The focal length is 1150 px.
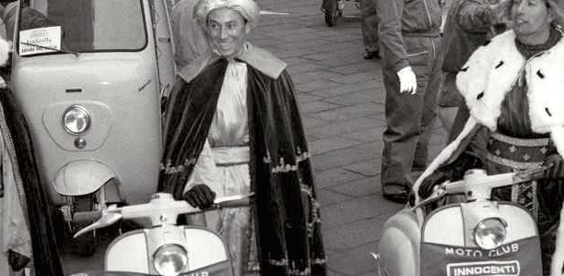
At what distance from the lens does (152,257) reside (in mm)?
3595

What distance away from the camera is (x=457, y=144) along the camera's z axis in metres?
4.46

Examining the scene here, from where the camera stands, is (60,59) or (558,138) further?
(60,59)

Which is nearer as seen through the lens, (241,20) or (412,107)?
(241,20)

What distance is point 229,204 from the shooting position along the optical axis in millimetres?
3771

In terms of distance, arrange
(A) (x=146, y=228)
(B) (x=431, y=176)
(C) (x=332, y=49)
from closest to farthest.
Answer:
(A) (x=146, y=228) → (B) (x=431, y=176) → (C) (x=332, y=49)

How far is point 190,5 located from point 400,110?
1374 millimetres

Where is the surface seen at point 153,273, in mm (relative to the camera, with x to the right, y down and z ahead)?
(-401, 423, 3594)

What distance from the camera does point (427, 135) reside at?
708cm

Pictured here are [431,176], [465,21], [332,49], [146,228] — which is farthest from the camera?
[332,49]

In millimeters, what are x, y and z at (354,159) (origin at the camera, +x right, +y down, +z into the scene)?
(479, 140, 7693)

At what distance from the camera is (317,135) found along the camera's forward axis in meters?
8.34

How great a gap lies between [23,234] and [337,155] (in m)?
3.71

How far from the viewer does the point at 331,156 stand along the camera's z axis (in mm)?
7787

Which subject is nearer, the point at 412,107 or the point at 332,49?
the point at 412,107

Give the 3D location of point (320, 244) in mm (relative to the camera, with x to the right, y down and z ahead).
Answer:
(146, 407, 4456)

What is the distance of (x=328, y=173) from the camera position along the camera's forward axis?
292 inches

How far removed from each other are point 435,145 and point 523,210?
14.0 feet

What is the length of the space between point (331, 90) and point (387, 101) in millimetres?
2921

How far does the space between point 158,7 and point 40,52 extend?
0.93m

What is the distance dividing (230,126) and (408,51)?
8.58 feet

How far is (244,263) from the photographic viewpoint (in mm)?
4416

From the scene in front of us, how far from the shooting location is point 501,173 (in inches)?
170
